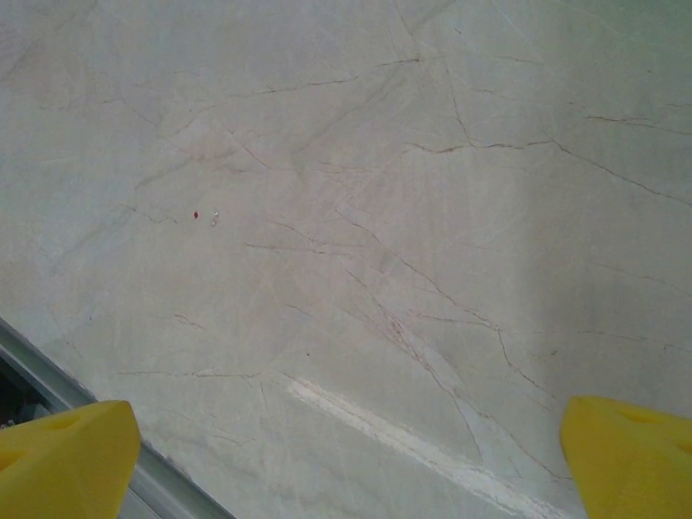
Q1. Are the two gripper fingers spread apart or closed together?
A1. Spread apart

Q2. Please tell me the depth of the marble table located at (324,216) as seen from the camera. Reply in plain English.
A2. Measured from the camera, the marble table located at (324,216) is 240 millimeters away.

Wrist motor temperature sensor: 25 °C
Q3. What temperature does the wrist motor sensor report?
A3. 25 °C

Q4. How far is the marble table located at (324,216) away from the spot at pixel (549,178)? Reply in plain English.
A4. distance from the marble table located at (324,216) to the spot at pixel (549,178) is roughly 115 millimeters

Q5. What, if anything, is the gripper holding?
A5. The gripper isn't holding anything.

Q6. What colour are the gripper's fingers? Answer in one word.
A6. Yellow

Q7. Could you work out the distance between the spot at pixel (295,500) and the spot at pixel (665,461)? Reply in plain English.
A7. As the crow flies, the spot at pixel (295,500) to the spot at pixel (665,461) is 208 millimeters.

